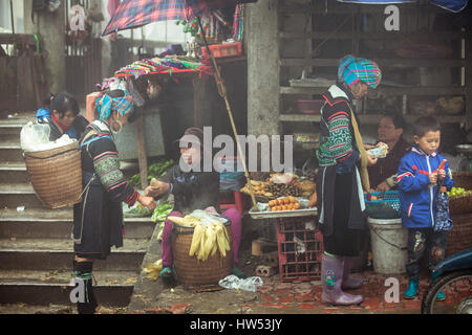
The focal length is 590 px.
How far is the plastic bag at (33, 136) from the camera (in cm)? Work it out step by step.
Edges: (19, 135), (50, 135)
True size ≈ 29.9 cm
Apparent size = 50 - 19 = 31 px
Distance = focal length × true size / apparent size = 590 × 29.9 / 31 = 569.1 cm
